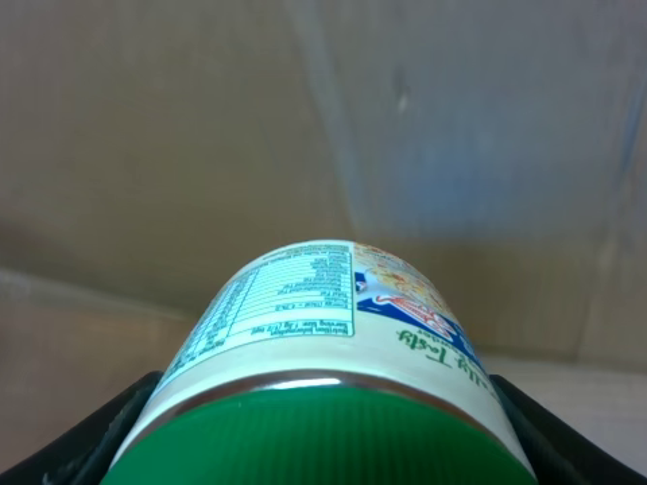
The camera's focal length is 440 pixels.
Depth-wise, of the point at <634, 337> and the point at <43, 338>, the nearer is the point at <634, 337>.
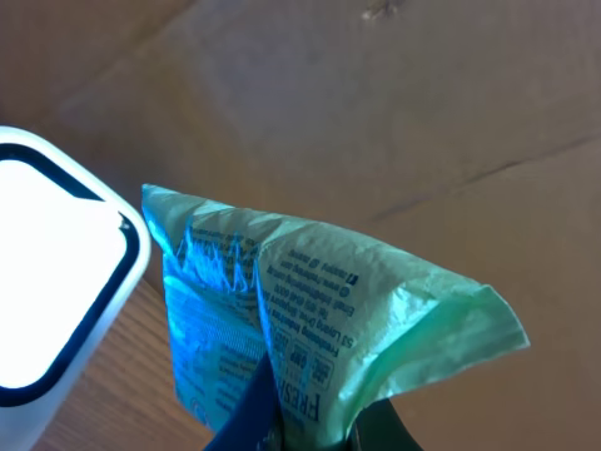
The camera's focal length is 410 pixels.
Depth-wise, of the point at <223, 350> and the point at <65, 336>, the nearer is the point at <223, 350>.
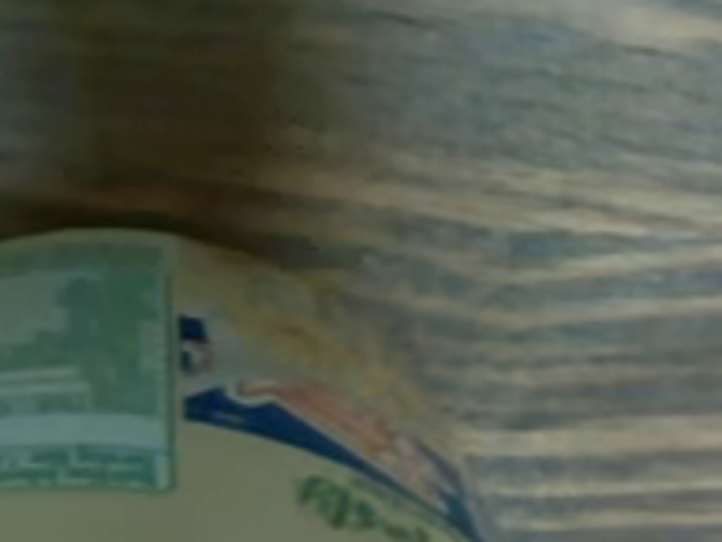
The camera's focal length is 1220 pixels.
Depth-wise, of the point at <619, 304> and the point at <144, 312>, the nearer is the point at <144, 312>.
